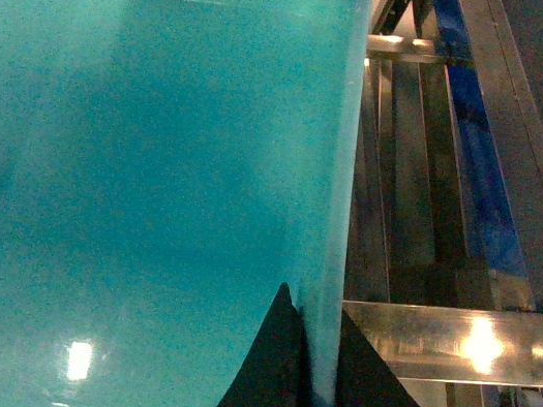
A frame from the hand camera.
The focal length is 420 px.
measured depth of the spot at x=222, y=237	18.2 cm
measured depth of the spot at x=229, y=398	6.6 cm
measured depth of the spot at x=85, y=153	19.4 cm
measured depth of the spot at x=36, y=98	20.2 cm
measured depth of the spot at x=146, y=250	18.1 cm
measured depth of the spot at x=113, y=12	21.2 cm
